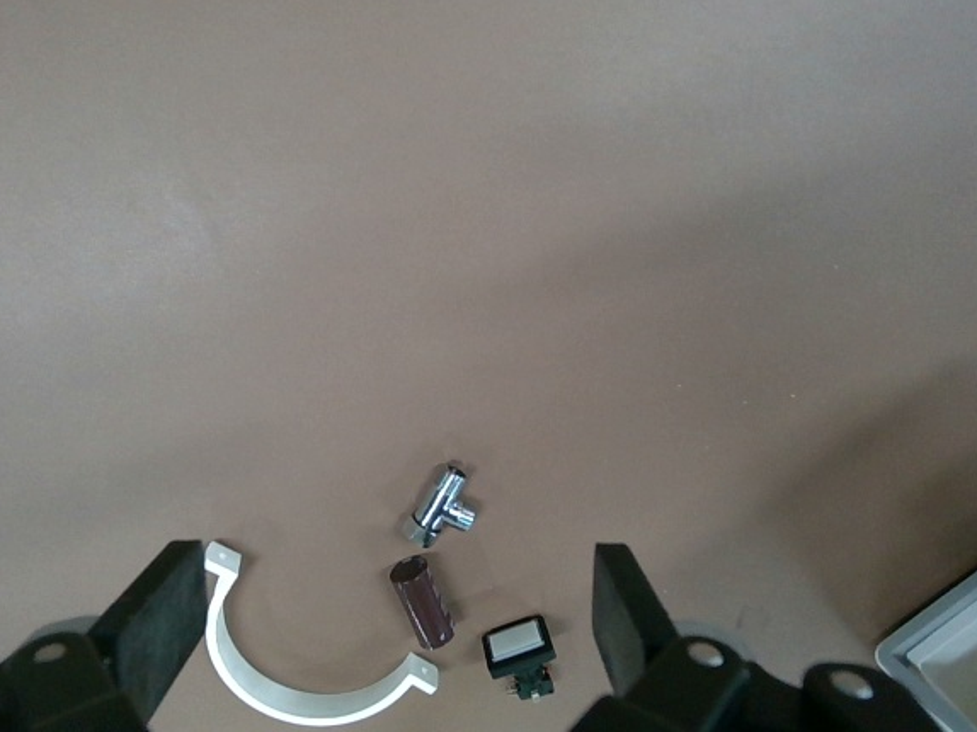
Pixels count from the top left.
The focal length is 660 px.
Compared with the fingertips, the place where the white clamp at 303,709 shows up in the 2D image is lower.
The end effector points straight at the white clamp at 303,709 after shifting 3.7 inches left and 10.0 inches down.
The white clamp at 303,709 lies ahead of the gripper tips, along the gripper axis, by 12.4 inches.
